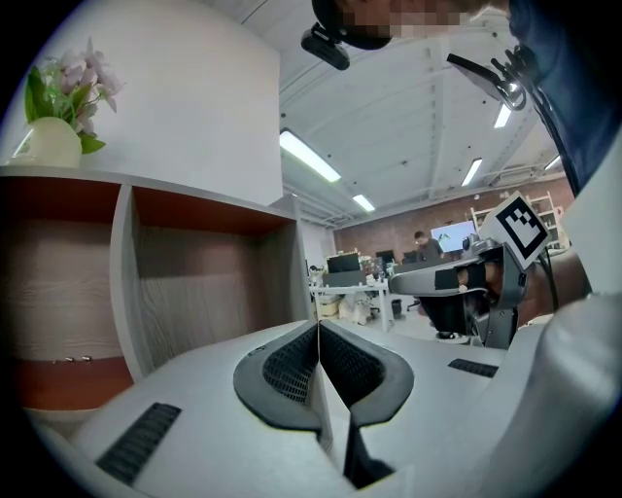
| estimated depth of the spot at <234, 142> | 0.34 m |
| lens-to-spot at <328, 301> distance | 2.61 m |
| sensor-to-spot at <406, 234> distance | 3.74 m |
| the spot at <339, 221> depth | 4.54 m |
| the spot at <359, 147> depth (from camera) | 2.01 m |
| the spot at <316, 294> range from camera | 2.73 m |
